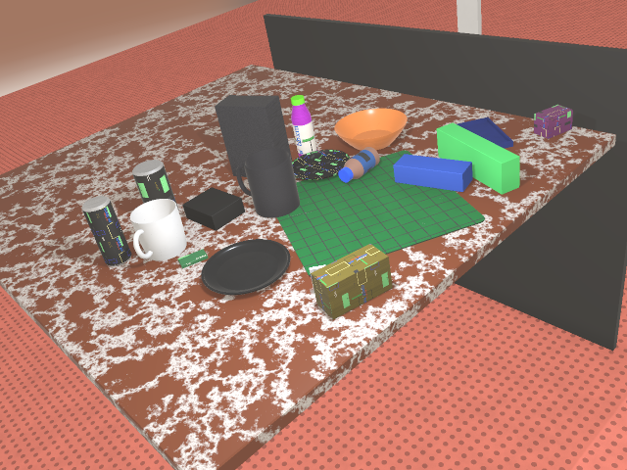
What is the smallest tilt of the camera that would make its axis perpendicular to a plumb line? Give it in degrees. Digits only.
33
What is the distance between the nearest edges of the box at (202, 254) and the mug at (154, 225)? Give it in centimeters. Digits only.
2.1
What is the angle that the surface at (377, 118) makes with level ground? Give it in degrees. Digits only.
52
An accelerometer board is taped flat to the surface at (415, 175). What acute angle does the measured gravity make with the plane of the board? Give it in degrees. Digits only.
0
